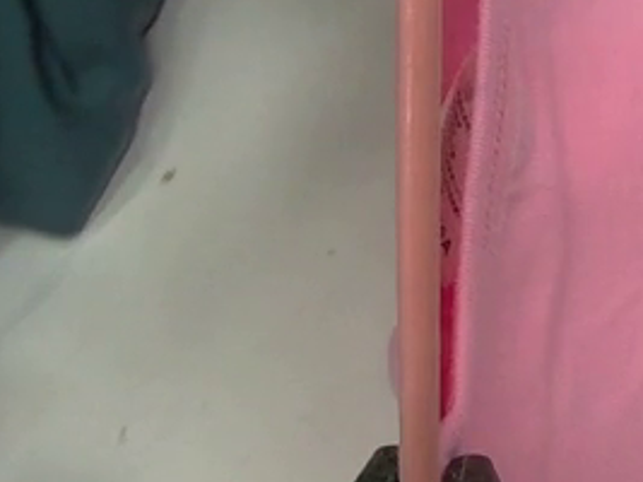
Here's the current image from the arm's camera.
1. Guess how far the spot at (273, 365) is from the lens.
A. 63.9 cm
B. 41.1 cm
B
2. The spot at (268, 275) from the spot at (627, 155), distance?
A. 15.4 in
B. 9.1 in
B
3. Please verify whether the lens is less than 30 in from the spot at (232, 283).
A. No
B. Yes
B
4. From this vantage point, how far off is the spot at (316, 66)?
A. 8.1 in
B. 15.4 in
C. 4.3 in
B
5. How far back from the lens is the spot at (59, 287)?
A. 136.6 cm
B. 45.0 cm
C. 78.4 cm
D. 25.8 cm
B
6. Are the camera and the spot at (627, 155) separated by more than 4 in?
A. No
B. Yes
B
